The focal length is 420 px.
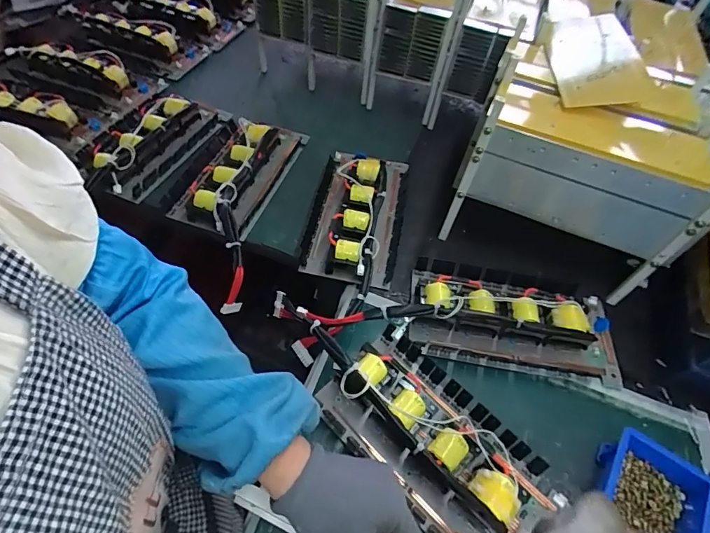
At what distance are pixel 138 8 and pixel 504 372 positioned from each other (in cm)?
119.1

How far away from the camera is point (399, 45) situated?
0.803 metres

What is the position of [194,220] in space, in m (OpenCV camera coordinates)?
(-0.253, -0.073, 0.649)

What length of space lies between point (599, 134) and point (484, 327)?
1.051ft

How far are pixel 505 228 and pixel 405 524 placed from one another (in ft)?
1.586

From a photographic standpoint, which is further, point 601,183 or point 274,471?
point 601,183

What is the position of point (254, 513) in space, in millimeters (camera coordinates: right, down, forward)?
(-105, 257, 431)

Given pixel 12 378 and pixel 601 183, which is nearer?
pixel 12 378

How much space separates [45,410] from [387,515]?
232mm

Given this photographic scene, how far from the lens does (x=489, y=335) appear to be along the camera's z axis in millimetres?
600

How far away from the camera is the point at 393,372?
0.509 meters

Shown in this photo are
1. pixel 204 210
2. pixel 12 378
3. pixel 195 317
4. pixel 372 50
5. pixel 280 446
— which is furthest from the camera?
pixel 372 50

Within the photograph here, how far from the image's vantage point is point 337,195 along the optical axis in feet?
2.393

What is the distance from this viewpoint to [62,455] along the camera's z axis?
0.570 feet

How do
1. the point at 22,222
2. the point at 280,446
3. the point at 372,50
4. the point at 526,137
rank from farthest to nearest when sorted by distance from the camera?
the point at 372,50 → the point at 526,137 → the point at 280,446 → the point at 22,222

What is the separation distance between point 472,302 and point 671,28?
2.839 ft

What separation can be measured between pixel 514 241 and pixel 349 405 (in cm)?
37.6

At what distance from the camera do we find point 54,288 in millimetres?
196

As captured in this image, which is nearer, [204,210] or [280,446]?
[280,446]

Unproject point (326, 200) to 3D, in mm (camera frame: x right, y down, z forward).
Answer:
(-49, -112, 713)

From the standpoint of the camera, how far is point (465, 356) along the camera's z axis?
57.1cm

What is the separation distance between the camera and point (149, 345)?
11.22 inches

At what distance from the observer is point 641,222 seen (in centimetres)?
56.7
